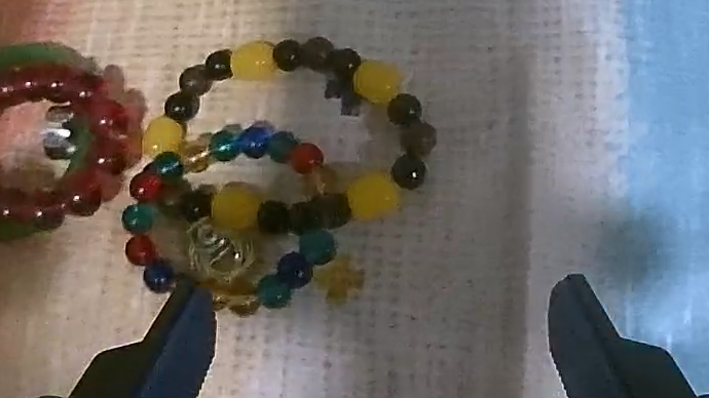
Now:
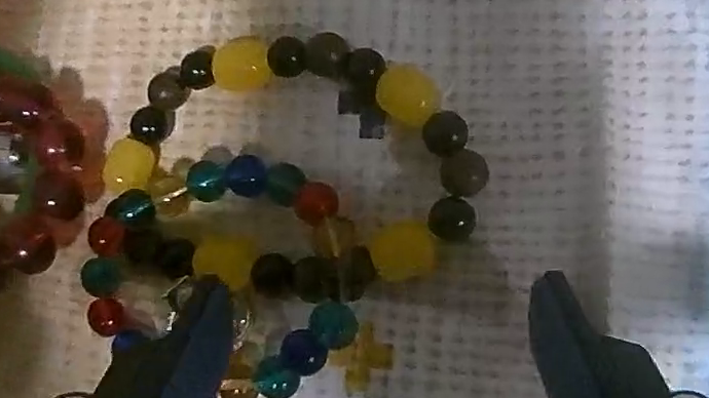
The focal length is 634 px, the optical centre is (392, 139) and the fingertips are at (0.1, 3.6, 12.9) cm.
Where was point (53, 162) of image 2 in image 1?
[104, 131]
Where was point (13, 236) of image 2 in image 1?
[69, 186]
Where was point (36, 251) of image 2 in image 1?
[88, 197]
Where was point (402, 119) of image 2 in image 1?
[373, 99]
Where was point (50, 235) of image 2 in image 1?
[100, 186]
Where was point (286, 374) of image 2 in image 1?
[281, 287]
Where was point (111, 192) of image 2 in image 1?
[148, 156]
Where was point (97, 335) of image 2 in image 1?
[131, 266]
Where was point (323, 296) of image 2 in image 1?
[311, 229]
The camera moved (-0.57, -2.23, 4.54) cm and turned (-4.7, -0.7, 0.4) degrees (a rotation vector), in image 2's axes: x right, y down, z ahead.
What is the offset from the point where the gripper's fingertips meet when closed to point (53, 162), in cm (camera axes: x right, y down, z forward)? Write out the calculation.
Same point in image 1: (104, 131)
Lens distortion: large, but it mostly cancels out here
With the camera's turn undone = (104, 131) rotated by (4.7, 0.7, -0.4) degrees = (112, 81)
Shift in y = 81 − 162 = -81 px
Pixels from centre = 81 − 139 = -58 px
Depth = (focal length × move down − pixels from centre × move ahead) / shift = (634 × (-2.23) − (-58) × 4.54) / (-81) = (-1413.82 − (-263.32)) / (-81) = -1150.5 / (-81) = 14.2 cm
Right of the camera ≈ -8.4 cm
Down from the camera ≈ 0.6 cm
From the fingertips = (right, down, depth) − fingertips = (-8.4, 0.6, 14.2) − (0.1, 3.6, 12.9) = (-8.5, -3.0, 1.3) cm
Would the fingertips close on that exact spot? no
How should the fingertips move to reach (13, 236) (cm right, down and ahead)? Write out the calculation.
Same point in image 1: (69, 186)
Lens distortion: large, but it mostly cancels out here
With the camera's turn undone = (69, 186) rotated by (4.7, 0.7, -0.4) degrees = (80, 136)
Shift in y = 136 − 236 = -100 px
Pixels from centre = 136 − 139 = -3 px
Depth = (focal length × move down − pixels from centre × move ahead) / shift = (634 × (-2.23) − (-3) × 4.54) / (-100) = (-1413.82 − (-13.62)) / (-100) = -1400.2 / (-100) = 14.0 cm
Right of the camera ≈ -9.7 cm
Down from the camera ≈ 2.5 cm
From the fingertips = (right, down, depth) − fingertips = (-9.7, 2.5, 14.0) − (0.1, 3.6, 12.9) = (-9.8, -1.1, 1.1) cm
Would the fingertips close on that exact spot? no
